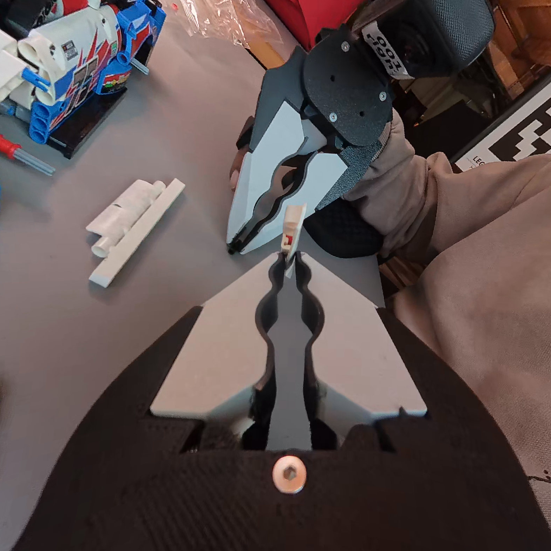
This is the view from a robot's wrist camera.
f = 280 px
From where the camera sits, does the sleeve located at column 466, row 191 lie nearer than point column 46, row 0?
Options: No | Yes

No

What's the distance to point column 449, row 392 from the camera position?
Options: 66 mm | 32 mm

66 mm

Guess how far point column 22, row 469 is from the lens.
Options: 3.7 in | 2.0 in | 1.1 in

3.7 in

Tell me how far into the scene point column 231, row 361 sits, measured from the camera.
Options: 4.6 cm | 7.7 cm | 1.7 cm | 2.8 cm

7.7 cm

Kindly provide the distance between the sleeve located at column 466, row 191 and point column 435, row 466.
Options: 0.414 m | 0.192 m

0.414 m

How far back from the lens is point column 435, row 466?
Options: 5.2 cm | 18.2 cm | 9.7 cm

5.2 cm

